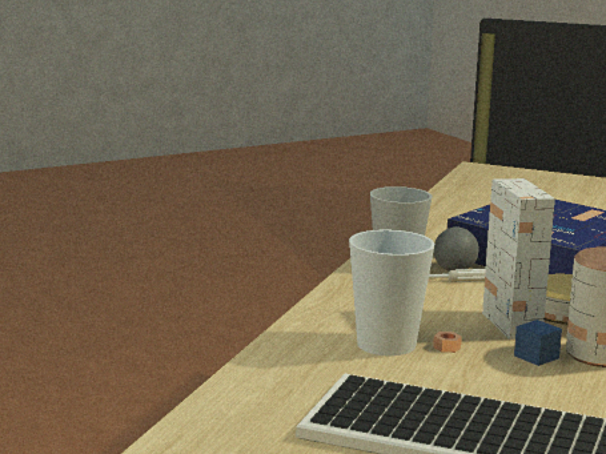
Question: what is distance of the ball at (456, 249) to the camera
Answer: 5.2 ft

Question: I'd like the distance from the camera to point (569, 229).
Answer: 5.3 ft

Question: The ball at (456, 249) and the nut at (448, 341): distance?
Answer: 0.8 ft

Question: What's the depth to point (590, 285)?
Answer: 4.3 ft

Question: the depth at the nut at (448, 341)?
Answer: 4.4 ft

